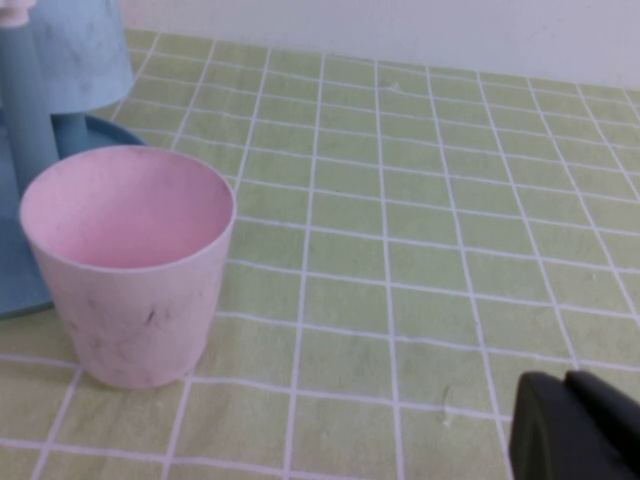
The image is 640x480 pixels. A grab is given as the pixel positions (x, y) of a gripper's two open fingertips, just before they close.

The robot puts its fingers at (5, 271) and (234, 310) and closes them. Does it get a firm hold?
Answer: Yes

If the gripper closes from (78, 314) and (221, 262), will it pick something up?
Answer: No

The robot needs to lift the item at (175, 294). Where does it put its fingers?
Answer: [[16, 265], [246, 251]]

